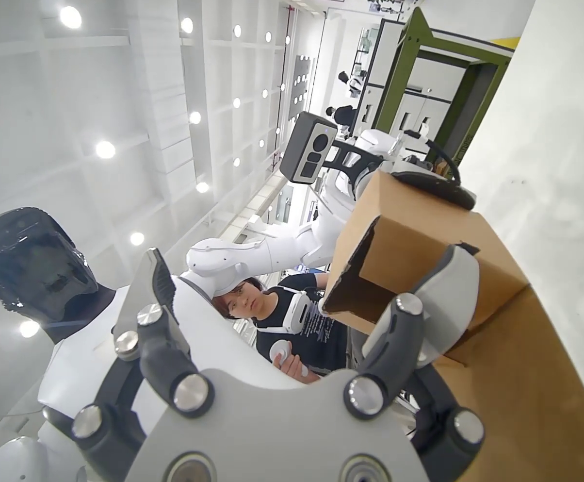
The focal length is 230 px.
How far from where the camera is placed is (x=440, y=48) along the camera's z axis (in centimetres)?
59.4

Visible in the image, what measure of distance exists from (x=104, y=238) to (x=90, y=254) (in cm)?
29.0

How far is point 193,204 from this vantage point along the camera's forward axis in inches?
175.95

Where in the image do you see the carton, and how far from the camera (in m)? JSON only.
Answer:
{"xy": [412, 230], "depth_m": 0.113}

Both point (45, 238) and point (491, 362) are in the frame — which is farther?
point (45, 238)

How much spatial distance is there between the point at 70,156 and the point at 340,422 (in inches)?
155.03

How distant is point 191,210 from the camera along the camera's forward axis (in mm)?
4496

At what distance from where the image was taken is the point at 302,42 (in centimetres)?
426.8

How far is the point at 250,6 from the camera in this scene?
3524 mm

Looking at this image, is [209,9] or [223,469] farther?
[209,9]

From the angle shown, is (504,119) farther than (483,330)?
Yes

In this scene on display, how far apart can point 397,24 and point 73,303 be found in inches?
60.11

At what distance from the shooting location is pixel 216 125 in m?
4.075

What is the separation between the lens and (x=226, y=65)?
368.6cm

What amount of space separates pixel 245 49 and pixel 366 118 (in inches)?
157.20

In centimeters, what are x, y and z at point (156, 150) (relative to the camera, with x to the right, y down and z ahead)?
(-210.9, -141.9, 347.6)

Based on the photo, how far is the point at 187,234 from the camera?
14.737 ft

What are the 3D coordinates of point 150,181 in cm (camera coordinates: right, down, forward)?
(-231.1, -98.5, 368.7)
